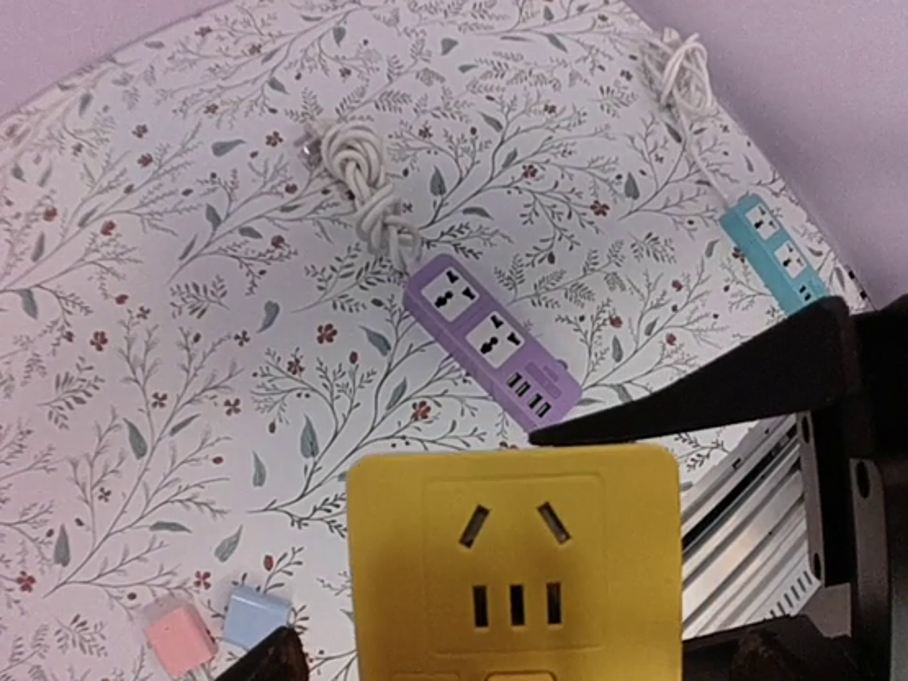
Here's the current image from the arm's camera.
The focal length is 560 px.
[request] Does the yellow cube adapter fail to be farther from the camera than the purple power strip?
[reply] yes
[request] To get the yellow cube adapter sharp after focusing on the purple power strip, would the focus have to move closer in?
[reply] yes
